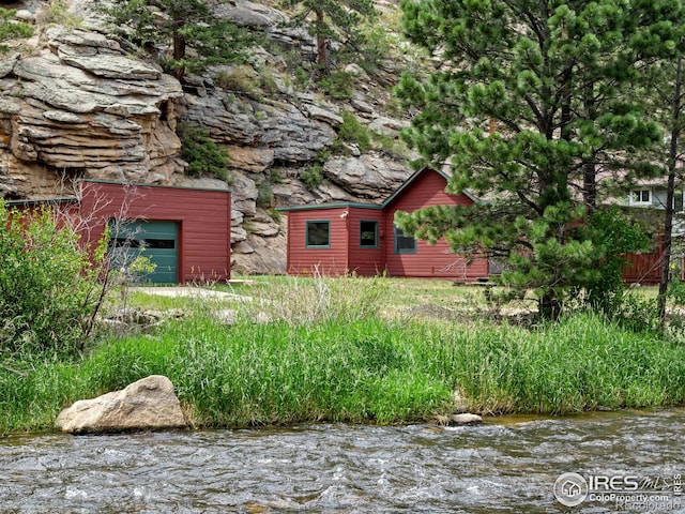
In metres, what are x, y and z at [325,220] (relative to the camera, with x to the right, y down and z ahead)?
(-0.64, -1.42, 30.00)

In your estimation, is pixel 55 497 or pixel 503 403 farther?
pixel 503 403

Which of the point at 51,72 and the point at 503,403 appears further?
the point at 51,72

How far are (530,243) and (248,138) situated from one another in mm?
23338

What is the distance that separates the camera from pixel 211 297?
465 inches

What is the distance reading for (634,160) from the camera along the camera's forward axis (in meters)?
13.8

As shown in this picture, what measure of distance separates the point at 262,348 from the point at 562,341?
410 centimetres

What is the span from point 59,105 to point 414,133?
17679mm

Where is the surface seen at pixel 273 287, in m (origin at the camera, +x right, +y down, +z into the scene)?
(-1.05, 0.47, 11.88)

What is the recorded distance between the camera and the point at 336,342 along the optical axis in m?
9.62

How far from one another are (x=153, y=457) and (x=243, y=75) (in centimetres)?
3228

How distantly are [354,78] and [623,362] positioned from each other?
3616cm

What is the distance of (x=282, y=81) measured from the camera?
39.8m

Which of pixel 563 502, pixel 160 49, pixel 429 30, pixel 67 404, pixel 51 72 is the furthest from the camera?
pixel 160 49

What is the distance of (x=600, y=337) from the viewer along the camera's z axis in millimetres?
10766

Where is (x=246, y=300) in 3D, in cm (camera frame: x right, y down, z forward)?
(-143, 65, 1158)

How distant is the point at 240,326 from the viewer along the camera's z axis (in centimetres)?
1022

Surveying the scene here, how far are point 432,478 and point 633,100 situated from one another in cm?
1026

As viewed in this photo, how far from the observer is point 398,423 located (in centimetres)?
856

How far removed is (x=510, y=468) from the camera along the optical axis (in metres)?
6.75

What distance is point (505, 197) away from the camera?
49.5ft

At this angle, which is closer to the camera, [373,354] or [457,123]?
[373,354]

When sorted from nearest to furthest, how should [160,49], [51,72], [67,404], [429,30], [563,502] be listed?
[563,502] < [67,404] < [429,30] < [51,72] < [160,49]
